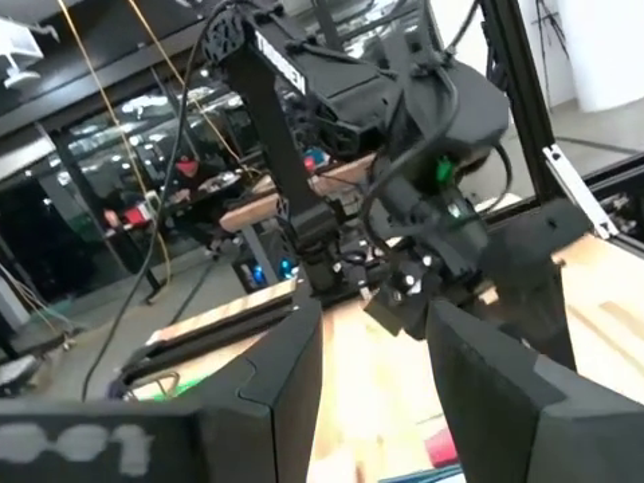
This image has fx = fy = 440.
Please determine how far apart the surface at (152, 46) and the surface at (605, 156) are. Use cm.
It comes to 401 centimetres.
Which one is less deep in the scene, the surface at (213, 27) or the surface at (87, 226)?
Pretty sure it's the surface at (213, 27).
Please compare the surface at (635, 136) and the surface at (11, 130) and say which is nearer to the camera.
The surface at (635, 136) is closest.
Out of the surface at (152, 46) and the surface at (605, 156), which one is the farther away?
It would be the surface at (152, 46).
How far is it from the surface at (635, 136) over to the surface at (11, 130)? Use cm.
Looks like 545 centimetres.
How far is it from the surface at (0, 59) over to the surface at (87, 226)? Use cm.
Roughly 162 centimetres in a straight line.
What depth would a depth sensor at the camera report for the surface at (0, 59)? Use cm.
Its depth is about 388 centimetres.
